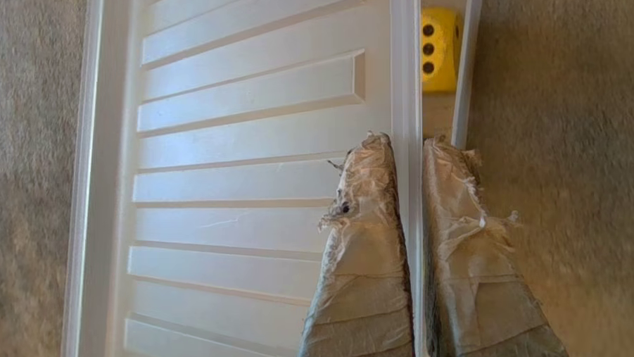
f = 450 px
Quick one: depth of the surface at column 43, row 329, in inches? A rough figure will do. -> About 23 inches from the camera.
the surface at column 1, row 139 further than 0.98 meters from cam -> no
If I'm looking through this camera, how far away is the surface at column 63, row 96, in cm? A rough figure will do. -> It's about 52 centimeters away.
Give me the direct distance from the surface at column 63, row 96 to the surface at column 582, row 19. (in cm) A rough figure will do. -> Best guess: 50 centimeters.
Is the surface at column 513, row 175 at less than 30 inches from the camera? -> yes
